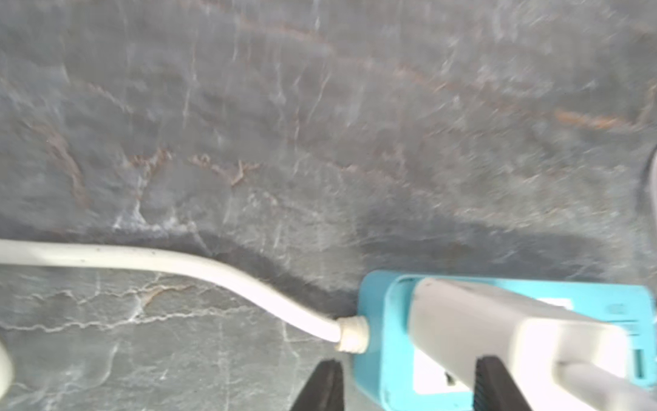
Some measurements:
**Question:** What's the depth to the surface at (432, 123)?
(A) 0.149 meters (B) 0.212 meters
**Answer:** B

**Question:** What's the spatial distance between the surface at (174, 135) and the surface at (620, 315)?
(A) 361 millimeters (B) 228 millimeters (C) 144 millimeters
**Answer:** B

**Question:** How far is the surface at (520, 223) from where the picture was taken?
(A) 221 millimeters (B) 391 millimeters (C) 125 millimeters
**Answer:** A

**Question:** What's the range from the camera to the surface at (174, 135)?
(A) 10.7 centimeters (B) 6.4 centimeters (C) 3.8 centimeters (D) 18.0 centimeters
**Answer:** D

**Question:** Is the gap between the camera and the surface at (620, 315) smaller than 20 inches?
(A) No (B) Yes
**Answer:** B

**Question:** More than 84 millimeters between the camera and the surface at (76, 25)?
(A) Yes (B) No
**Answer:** A

